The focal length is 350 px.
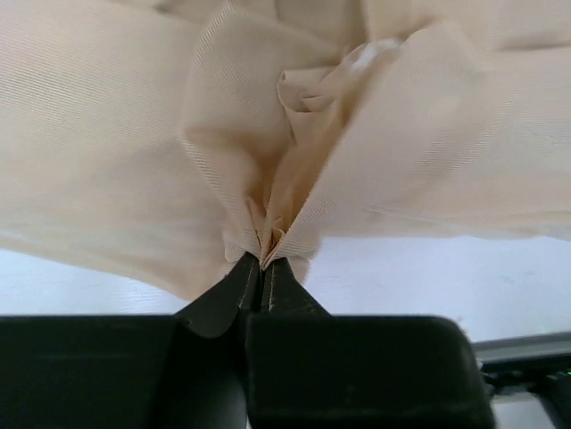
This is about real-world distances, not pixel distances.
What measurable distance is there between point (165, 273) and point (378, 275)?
0.507ft

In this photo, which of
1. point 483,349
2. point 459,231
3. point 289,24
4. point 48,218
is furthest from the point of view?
point 483,349

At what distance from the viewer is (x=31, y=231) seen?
0.20 metres

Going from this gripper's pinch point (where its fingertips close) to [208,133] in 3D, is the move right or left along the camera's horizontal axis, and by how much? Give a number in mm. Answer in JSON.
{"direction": "left", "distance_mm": 26}

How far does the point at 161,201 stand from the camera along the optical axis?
0.625ft

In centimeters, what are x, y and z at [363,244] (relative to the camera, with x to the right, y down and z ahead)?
(5.8, 1.8, 24.0)

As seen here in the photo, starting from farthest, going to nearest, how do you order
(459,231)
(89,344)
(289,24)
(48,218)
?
1. (459,231)
2. (48,218)
3. (289,24)
4. (89,344)

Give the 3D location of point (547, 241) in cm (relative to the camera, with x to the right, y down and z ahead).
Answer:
(19.5, 1.7, 25.1)

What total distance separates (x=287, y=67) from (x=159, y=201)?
0.10 m

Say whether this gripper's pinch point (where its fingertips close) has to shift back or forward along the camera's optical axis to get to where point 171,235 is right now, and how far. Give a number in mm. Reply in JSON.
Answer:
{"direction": "forward", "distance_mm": 61}

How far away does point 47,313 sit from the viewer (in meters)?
0.27

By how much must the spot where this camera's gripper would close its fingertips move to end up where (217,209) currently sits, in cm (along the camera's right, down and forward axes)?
(-2.9, -2.1, 4.8)

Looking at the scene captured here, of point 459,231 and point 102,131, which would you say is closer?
point 102,131

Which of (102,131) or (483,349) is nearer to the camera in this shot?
(102,131)

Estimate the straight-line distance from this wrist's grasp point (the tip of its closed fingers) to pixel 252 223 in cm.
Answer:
1.6

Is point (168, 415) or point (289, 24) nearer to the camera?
point (168, 415)

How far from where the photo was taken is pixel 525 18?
0.14m

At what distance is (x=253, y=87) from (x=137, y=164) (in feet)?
0.23

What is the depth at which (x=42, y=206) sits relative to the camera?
7.10 inches

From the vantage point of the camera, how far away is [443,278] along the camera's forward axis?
10.74 inches

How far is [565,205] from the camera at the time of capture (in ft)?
0.65

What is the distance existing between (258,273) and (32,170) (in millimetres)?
132

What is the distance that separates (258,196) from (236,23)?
0.235 ft

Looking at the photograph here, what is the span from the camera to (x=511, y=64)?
152 mm

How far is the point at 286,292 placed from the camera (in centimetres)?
9.6

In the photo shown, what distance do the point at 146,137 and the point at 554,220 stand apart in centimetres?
23.0

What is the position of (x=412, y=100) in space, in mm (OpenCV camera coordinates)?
(58, -51, 151)
